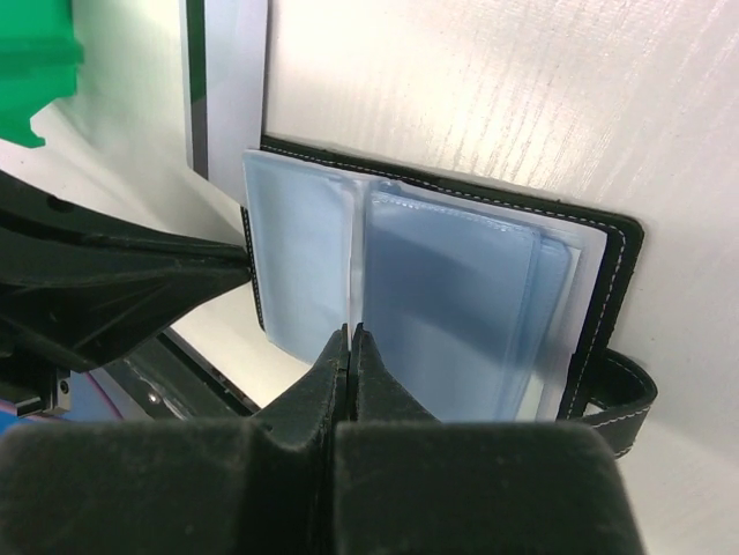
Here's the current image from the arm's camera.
Note to self: check how much farther the surface at [477, 332] is from the camera than the surface at [462, 54]. I need it in cm. Format: JSON
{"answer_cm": 2.8}
Note to self: check how much farther the surface at [92, 61] is from the camera than the surface at [501, 355]. I need it in cm. Format: JSON
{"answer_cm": 8.9}
Note to self: check how much farther the surface at [246, 239] is from the camera than the surface at [663, 63]. I need it in cm. Format: JSON
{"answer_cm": 11.7}
please estimate depth for the surface at [88, 355]
I need it in cm. Format: JSON
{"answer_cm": 19.6}
Say how far the surface at [88, 355] is from the surface at [477, 332]. I need it in cm. Format: JSON
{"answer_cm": 16.6}
What distance is there between the surface at [92, 61] and the surface at [246, 239]? I need it in cm. Format: JSON
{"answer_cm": 13.4}
